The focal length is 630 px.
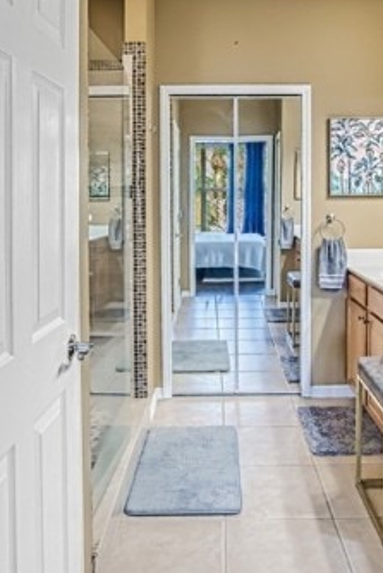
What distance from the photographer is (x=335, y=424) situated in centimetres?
369

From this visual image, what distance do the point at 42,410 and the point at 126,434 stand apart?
1.97 m

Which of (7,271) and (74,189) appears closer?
(7,271)

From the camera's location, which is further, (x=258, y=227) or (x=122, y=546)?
(x=258, y=227)

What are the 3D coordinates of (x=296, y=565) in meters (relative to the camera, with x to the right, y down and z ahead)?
(0.39, 0.99, 2.33)

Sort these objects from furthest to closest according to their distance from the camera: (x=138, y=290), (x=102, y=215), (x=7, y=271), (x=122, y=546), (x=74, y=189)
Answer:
1. (x=138, y=290)
2. (x=102, y=215)
3. (x=122, y=546)
4. (x=74, y=189)
5. (x=7, y=271)

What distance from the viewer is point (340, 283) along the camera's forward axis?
404 cm

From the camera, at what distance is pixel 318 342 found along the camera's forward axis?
419 centimetres

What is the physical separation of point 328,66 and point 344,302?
1.58 metres

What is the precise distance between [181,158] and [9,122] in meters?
3.05

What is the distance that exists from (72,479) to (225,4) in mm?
3278

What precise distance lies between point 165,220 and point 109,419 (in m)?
1.47

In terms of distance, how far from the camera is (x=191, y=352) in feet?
15.3

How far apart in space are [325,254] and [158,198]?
1145 mm

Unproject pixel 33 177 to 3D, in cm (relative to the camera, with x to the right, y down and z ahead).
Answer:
(-34, -25, 144)

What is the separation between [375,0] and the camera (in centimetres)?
395

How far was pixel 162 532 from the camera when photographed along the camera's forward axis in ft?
8.56

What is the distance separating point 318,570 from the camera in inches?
90.2

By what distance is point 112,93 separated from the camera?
3.46 meters

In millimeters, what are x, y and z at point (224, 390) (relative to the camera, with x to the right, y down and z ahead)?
(236, 688, 4341)

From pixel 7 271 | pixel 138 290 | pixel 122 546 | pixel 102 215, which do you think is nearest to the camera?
pixel 7 271

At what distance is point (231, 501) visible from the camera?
2.82m

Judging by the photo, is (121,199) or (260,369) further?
(260,369)
